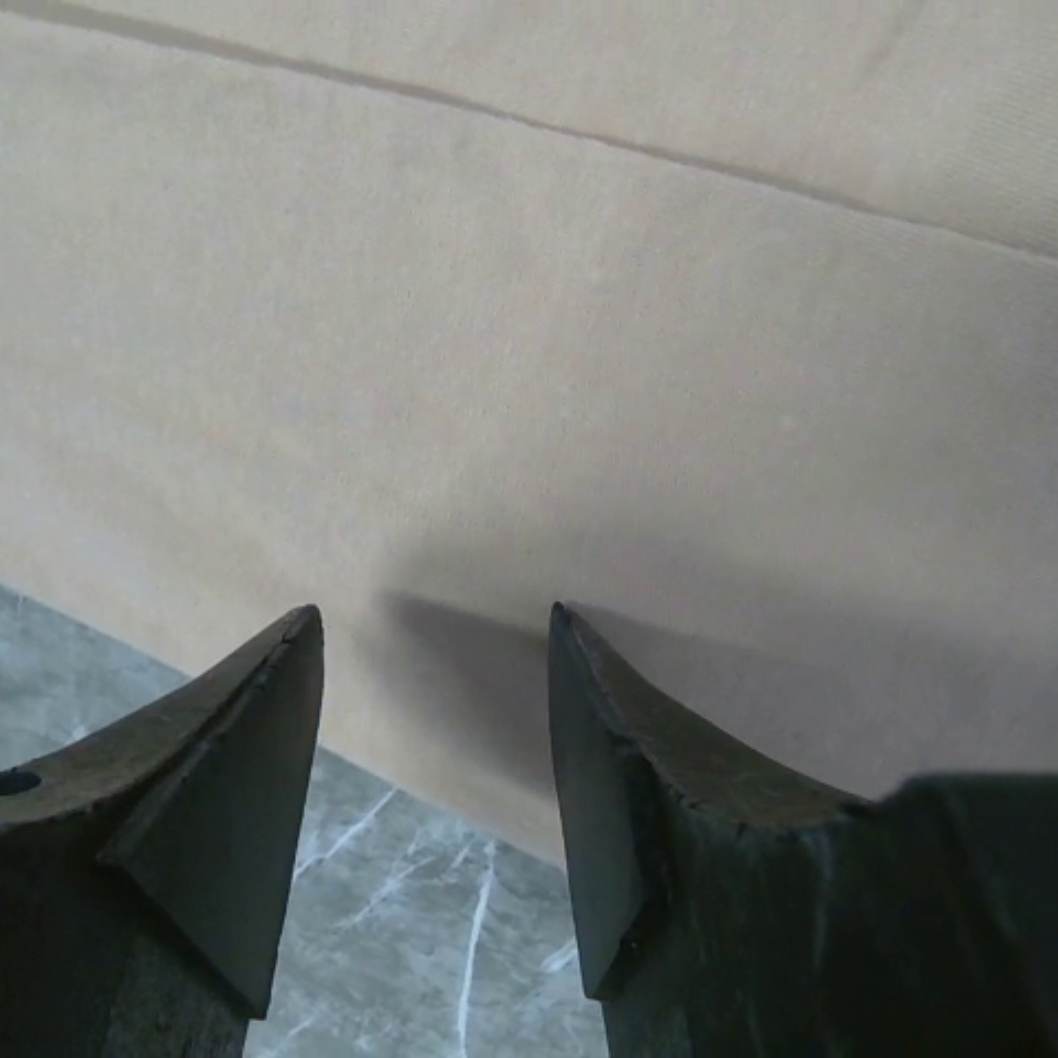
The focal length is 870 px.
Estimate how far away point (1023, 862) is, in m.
0.032
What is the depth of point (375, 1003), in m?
0.206
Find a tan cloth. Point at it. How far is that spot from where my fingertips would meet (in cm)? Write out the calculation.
Where the fingertips would meet: pixel (432, 632), depth ≈ 14.9 cm
Tan cloth: pixel (184, 336), depth ≈ 17.0 cm
Forward = object depth − fingertip depth = 17.0 − 14.9 = 2.1 cm
Right of the fingertips ≈ -4.9 cm
Down from the fingertips ≈ -5.5 cm
Distance = √(forward² + right² + down²) = √(2.1² + (-4.9)² + (-5.5)²) = 7.7 cm
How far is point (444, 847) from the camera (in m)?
0.183
